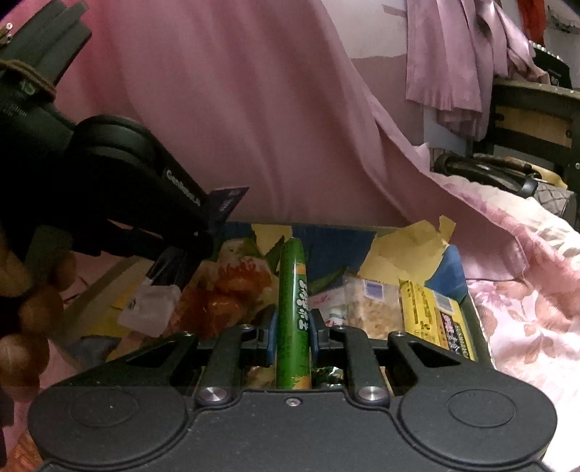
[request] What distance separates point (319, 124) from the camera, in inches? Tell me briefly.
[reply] From the viewpoint of this photo, point (319, 124) is 11.4 in away.
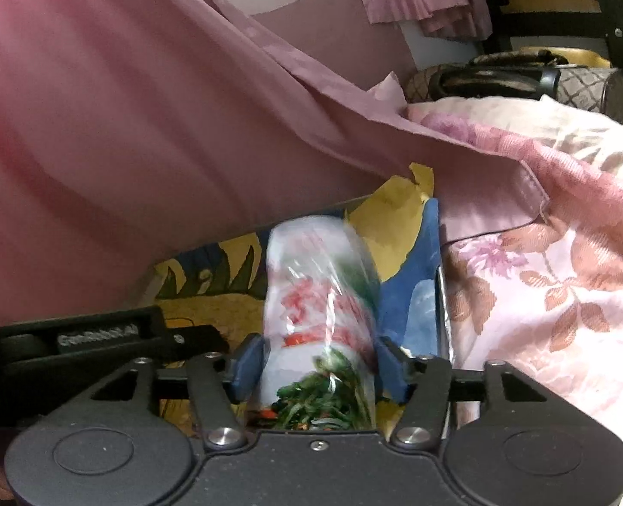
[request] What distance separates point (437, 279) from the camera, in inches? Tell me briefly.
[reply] From the viewpoint of this photo, point (437, 279) is 6.9 in away.
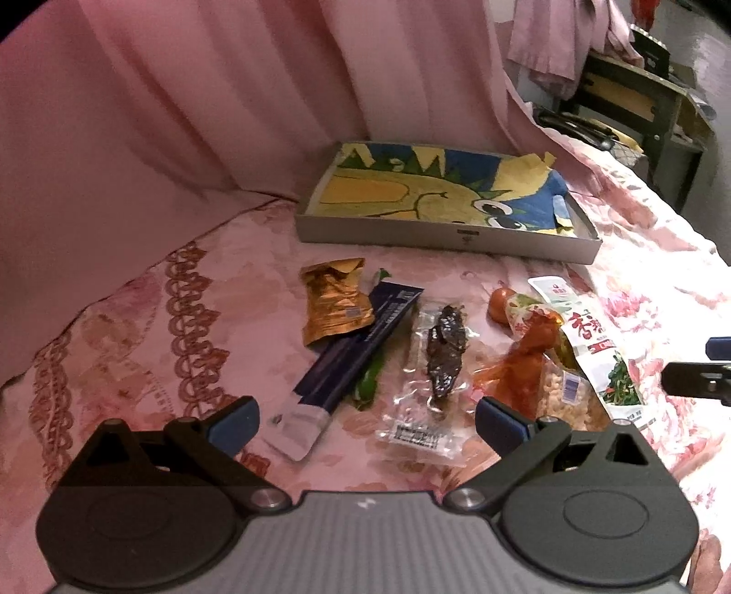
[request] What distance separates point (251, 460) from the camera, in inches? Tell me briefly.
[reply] From the viewpoint of this photo, point (251, 460) is 8.2 in away.
